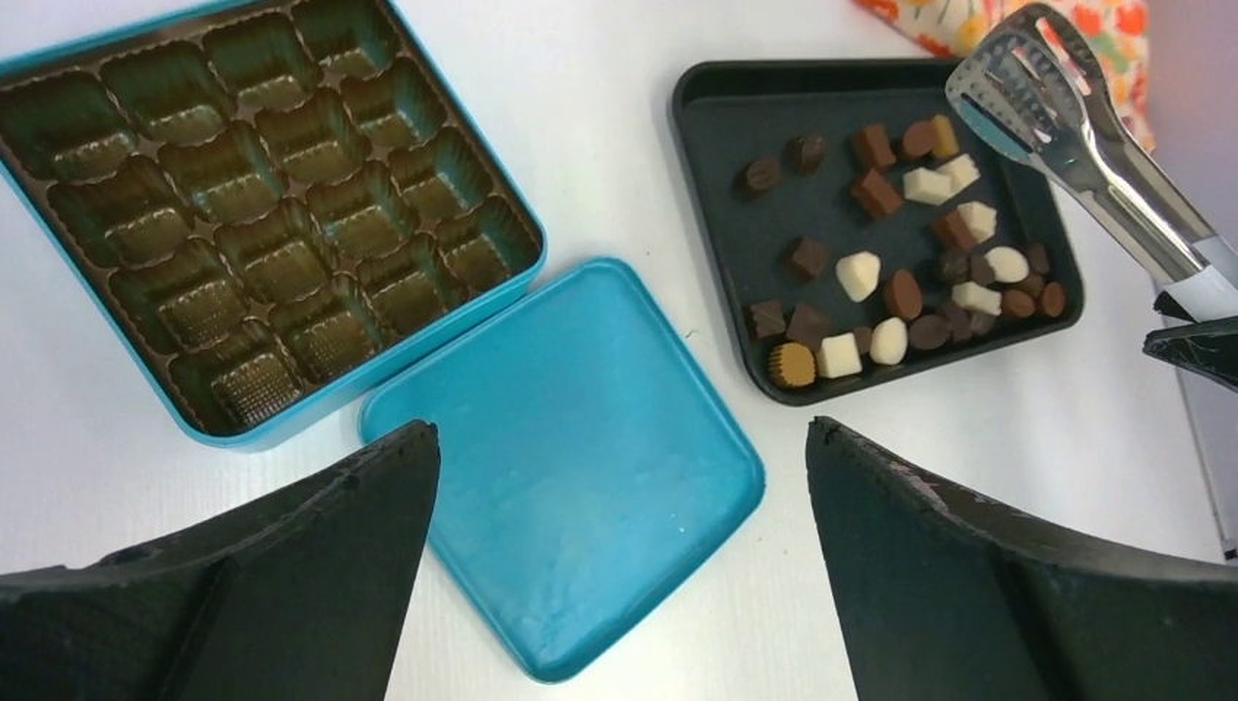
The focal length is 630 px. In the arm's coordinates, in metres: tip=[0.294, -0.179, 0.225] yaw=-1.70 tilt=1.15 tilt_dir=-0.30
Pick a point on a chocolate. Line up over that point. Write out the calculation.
Chocolate: pixel (904, 298)
Where the gripper would land: (489, 474)
Error right in the image ≈ 0.289 m
Error up in the image ≈ 0.126 m
Image right, in the arm's axes = (cos(yaw), sin(yaw)) = (cos(-1.70), sin(-1.70)) = (-0.129, -0.992)
Image up, in the arm's axes = (-sin(yaw), cos(yaw)) = (0.992, -0.129)
Move = error right · image right + error up · image up = 0.289 · (-0.129, -0.992) + 0.126 · (0.992, -0.129) = (0.088, -0.303) m
Target = tip + move = (0.294, -0.179) + (0.088, -0.303) = (0.382, -0.482) m
Distance to move = √(0.088² + (-0.303)²) = 0.316 m
Already lined up (within 0.02 m)? 0.316 ≥ 0.02, so no
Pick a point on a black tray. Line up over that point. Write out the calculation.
Black tray: pixel (749, 105)
Where the gripper would land: (489, 474)
Error right in the image ≈ 0.176 m
Error up in the image ≈ 0.267 m
Image right, in the arm's axes = (cos(yaw), sin(yaw)) = (cos(-1.70), sin(-1.70)) = (-0.129, -0.992)
Image up, in the arm's axes = (-sin(yaw), cos(yaw)) = (0.992, -0.129)
Move = error right · image right + error up · image up = 0.176 · (-0.129, -0.992) + 0.267 · (0.992, -0.129) = (0.242, -0.209) m
Target = tip + move = (0.294, -0.179) + (0.242, -0.209) = (0.536, -0.388) m
Distance to move = √(0.242² + (-0.209)²) = 0.320 m
Already lined up (within 0.02 m)? 0.320 ≥ 0.02, so no
